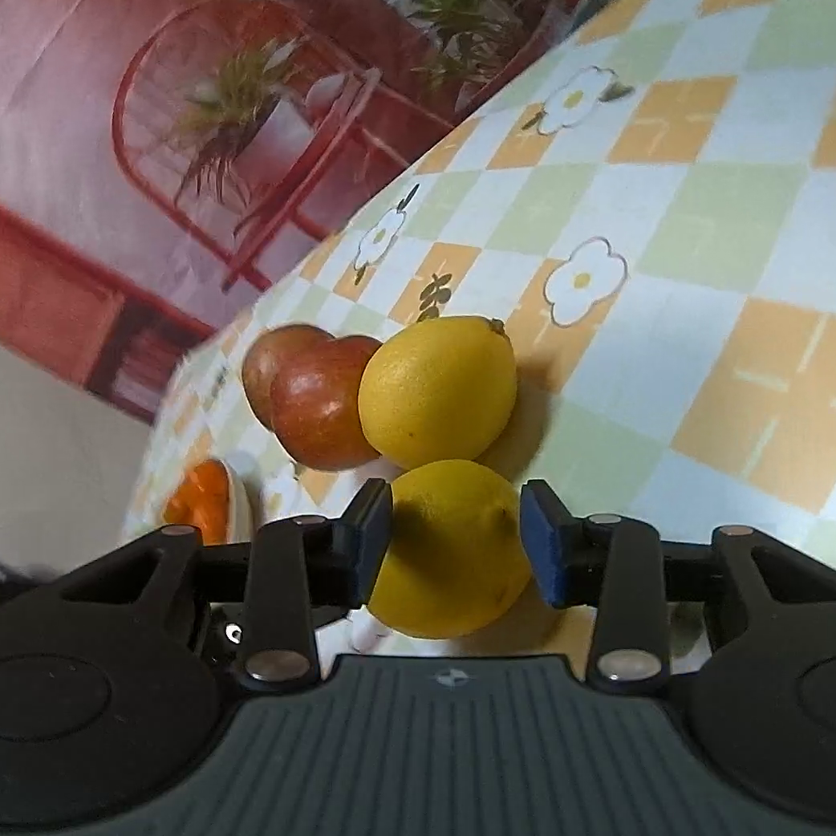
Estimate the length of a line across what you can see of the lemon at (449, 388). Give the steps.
True span ≈ 6.2 cm
Endpoints: (359, 403), (516, 378)
Span in the image = √((516 - 359)² + (403 - 378)²) = 159 px
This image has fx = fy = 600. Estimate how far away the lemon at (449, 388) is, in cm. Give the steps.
Distance from the camera = focal length × true span / span in the image = 600 × 6.2 / 159 = 23.4 cm
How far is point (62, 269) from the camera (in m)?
0.808
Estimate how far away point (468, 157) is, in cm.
42.1
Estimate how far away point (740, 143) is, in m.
0.229
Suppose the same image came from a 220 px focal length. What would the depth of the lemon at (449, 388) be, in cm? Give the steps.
Distance from the camera = focal length × true span / span in the image = 220 × 6.2 / 159 = 8.6 cm
